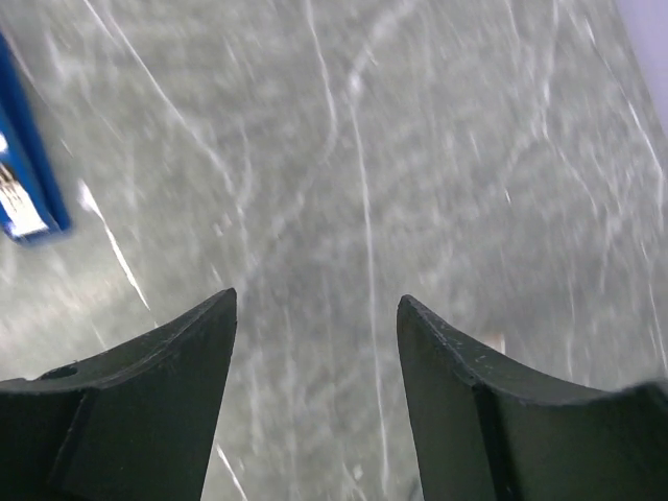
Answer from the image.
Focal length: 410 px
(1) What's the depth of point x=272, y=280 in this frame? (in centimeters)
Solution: Estimated at 32.2 centimeters.
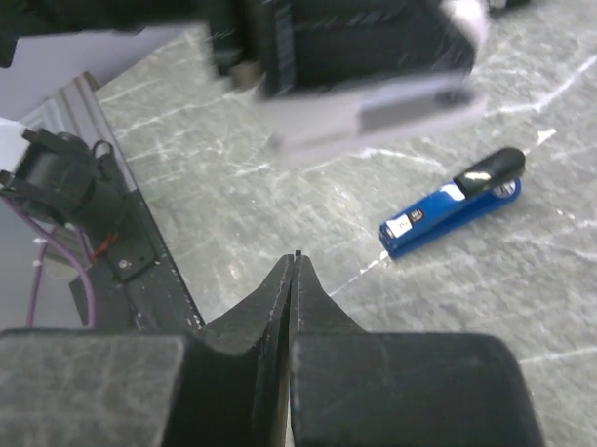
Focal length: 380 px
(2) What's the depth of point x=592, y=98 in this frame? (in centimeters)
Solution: Estimated at 40.2 centimeters.
